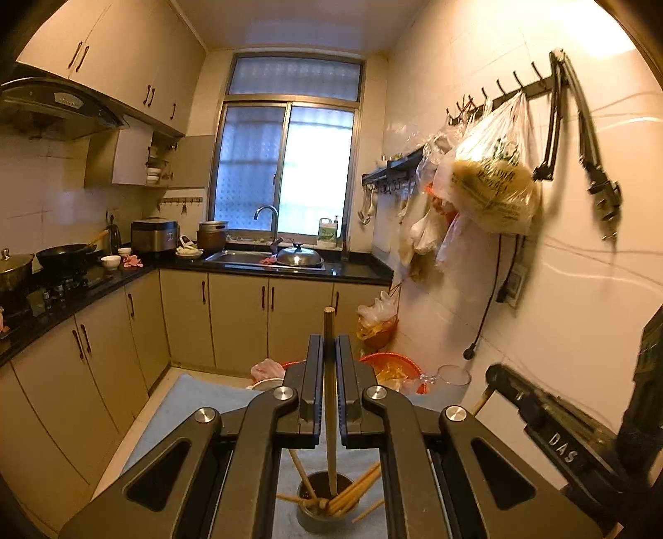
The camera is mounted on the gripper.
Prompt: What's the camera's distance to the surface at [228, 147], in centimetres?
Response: 182.2

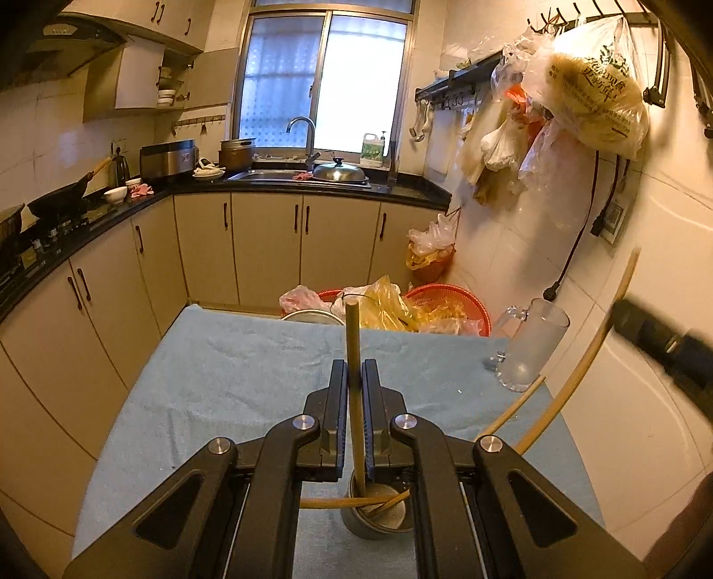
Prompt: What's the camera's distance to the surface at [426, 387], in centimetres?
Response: 40.1

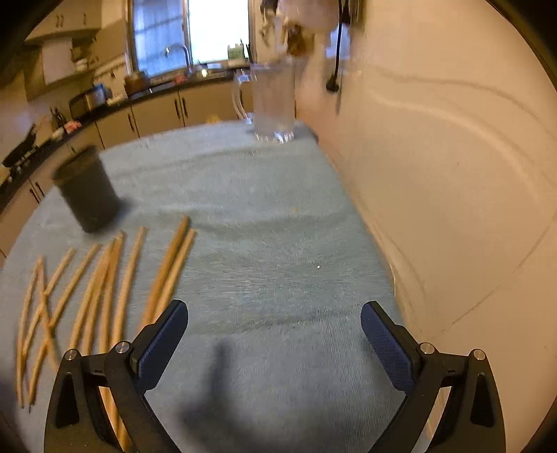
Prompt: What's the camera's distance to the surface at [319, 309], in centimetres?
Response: 15.5

